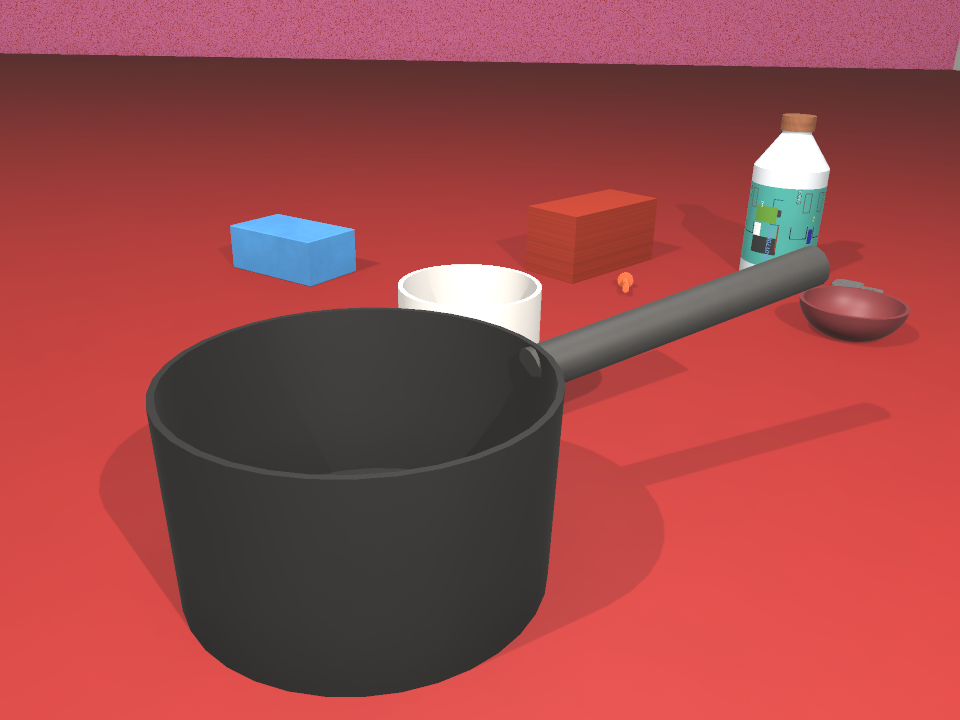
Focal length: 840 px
Can you tell how far the bowl at pixel [856, 307] is from the camera? Measure in cm. A rough figure will do.
Looks like 70 cm.
How far away from the viewer does the box at pixel [293, 249] sit? Measure in cm. A rough figure will do.
Maybe 76 cm.
At what distance from the camera does the block at pixel [590, 234] appear? Measure in cm. A rough figure will do.
About 78 cm.
am i right that the bottle at pixel [786, 194] is further from camera than the spot at [871, 665]
Return a boolean.
true
If you measured from the camera, would the spot at [768, 312] or the spot at [583, 349] be closer?
The spot at [583, 349], it seems.
